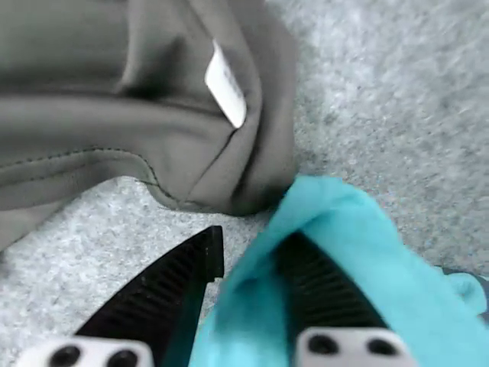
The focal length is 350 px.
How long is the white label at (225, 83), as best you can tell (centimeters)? About 1.8 cm
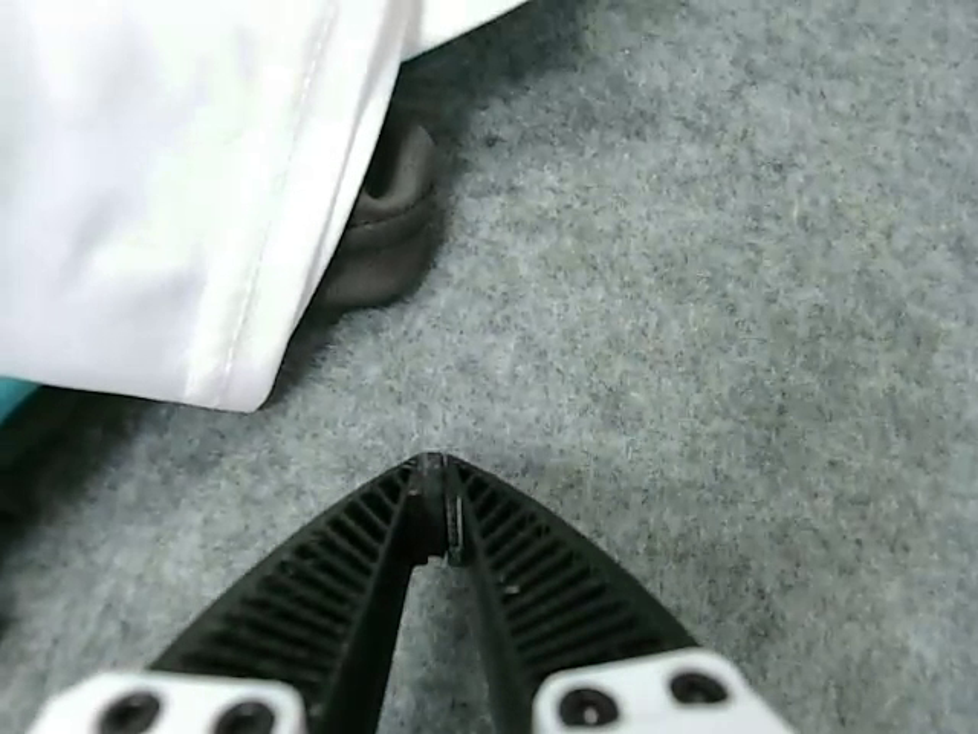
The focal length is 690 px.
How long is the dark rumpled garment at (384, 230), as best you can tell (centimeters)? About 4.1 cm
